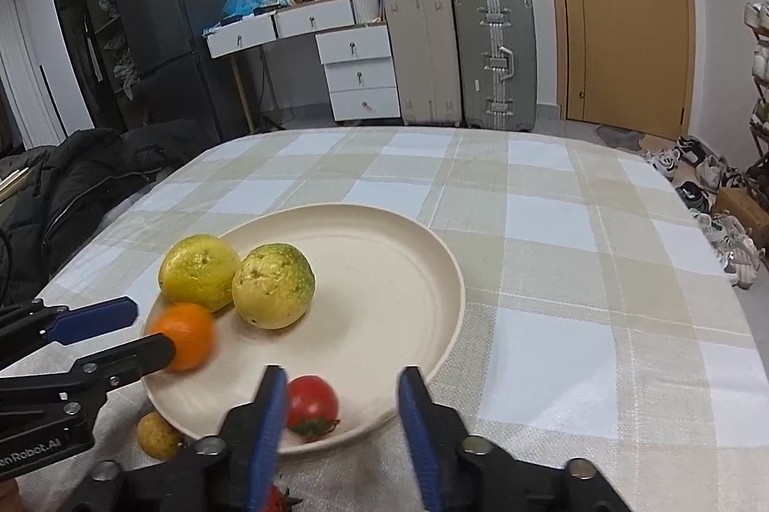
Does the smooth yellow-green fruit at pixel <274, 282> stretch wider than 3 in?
Nope
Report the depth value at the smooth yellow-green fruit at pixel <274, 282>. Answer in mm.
185
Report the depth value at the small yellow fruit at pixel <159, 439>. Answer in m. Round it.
0.15
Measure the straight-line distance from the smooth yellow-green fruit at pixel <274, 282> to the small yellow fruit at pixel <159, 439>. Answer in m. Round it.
0.10
